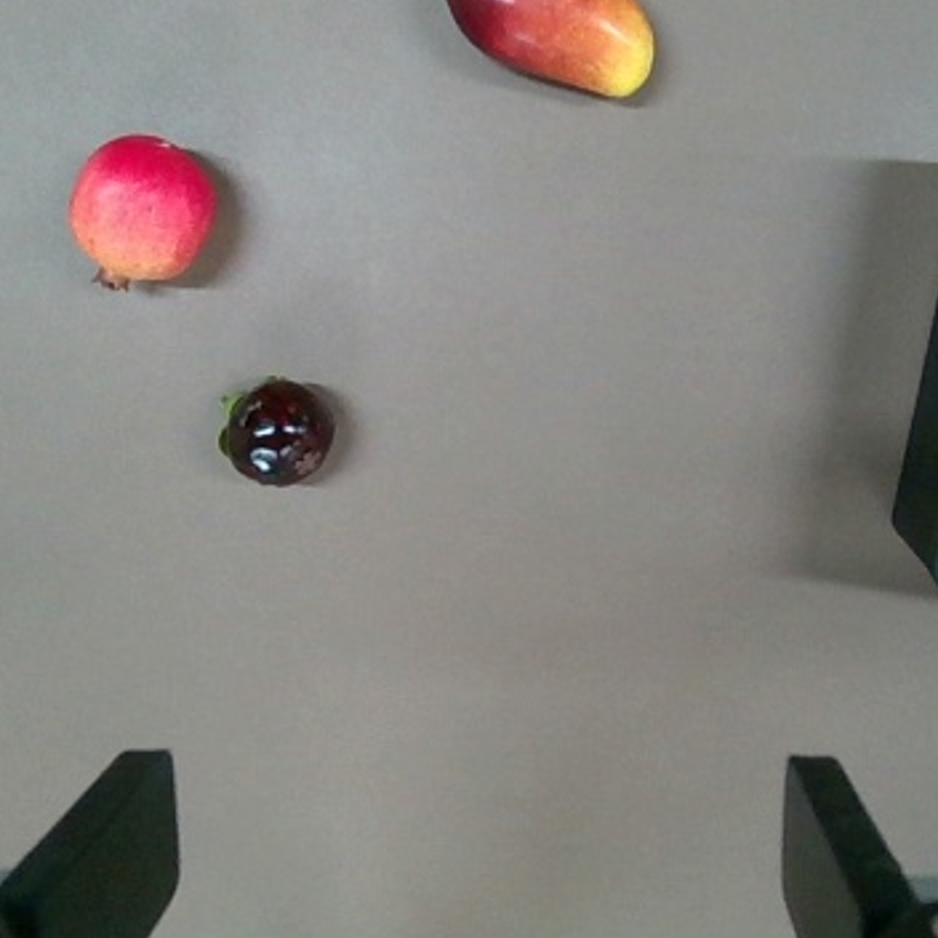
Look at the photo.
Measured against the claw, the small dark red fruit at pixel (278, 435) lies left.
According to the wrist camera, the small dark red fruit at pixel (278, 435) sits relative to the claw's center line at 1.7 cm up.
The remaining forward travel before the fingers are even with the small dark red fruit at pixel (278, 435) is 41.3 cm.
